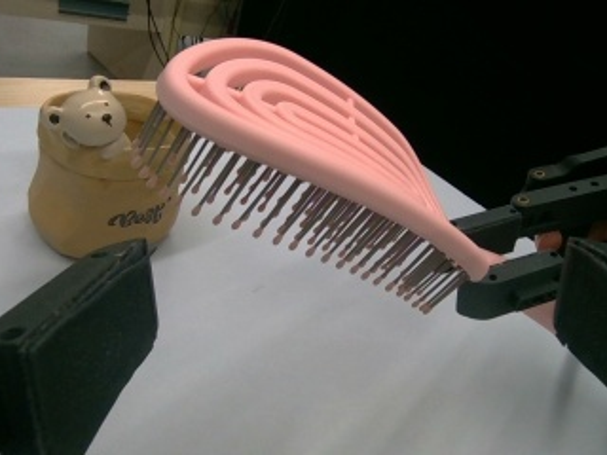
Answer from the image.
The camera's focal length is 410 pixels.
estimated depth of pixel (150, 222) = 25.0 cm
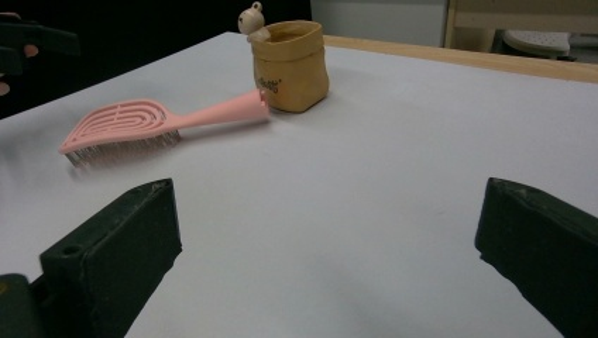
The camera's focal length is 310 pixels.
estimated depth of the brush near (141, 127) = 30.6 cm
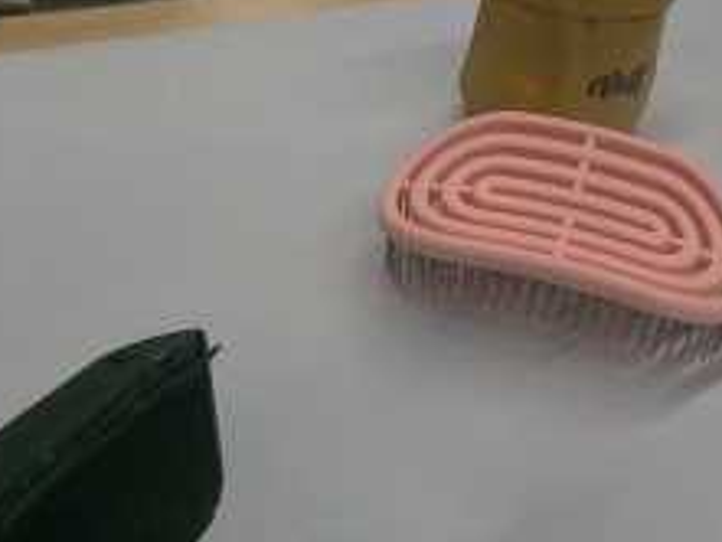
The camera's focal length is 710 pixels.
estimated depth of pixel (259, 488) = 17.4 cm
